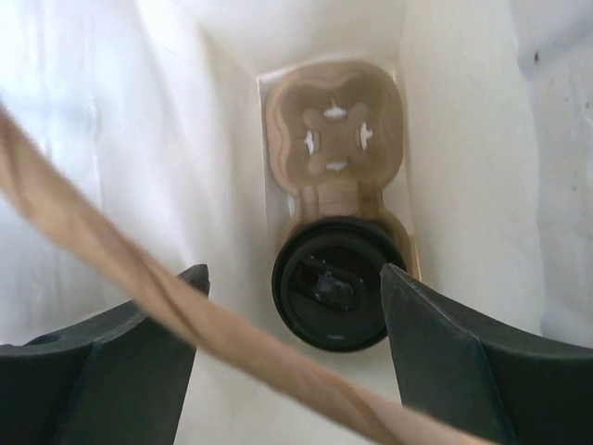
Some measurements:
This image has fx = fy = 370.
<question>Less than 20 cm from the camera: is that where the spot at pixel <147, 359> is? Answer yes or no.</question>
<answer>Yes</answer>
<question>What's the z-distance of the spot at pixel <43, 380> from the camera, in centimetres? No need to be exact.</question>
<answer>About 5 cm from the camera.</answer>
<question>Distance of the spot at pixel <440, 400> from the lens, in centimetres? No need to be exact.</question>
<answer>Somewhere near 9 cm.</answer>
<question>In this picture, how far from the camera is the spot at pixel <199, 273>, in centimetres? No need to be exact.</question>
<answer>14 cm.</answer>
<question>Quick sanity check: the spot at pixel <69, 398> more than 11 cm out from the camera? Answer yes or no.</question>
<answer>No</answer>
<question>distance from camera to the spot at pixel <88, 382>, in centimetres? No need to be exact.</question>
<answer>The spot at pixel <88, 382> sits about 7 cm away.</answer>
